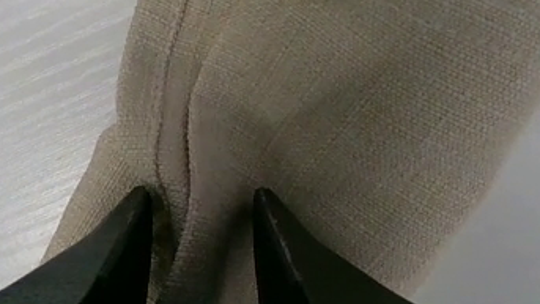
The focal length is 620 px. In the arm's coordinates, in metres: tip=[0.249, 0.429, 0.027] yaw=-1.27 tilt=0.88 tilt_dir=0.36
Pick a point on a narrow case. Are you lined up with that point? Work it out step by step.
Narrow case: at (381, 70)
Going straight down, the gripper lands at: (198, 206)
Offset right in the image ≈ 0.043 m
Offset up in the image ≈ 0.033 m
Image right, in the arm's axes = (cos(yaw), sin(yaw)) = (cos(-1.27), sin(-1.27)) = (0.296, -0.955)
Image up, in the arm's axes = (-sin(yaw), cos(yaw)) = (0.955, 0.296)
Move = offset right × image right + offset up × image up = 0.043 × (0.296, -0.955) + 0.033 × (0.955, 0.296) = (0.044, -0.031) m
Goal = tip + move = (0.249, 0.429) + (0.044, -0.031) = (0.293, 0.398) m
Length of the move = √(0.044² + (-0.031)²) = 0.054 m
Lined up (within 0.02 m)? 0.054 ≥ 0.02, so no
